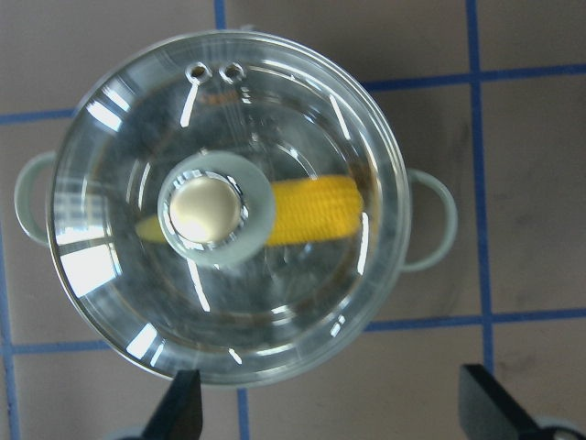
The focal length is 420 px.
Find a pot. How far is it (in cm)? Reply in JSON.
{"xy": [226, 233], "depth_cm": 23.1}
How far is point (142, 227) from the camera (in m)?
0.339
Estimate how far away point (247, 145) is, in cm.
36.6
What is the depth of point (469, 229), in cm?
40.9
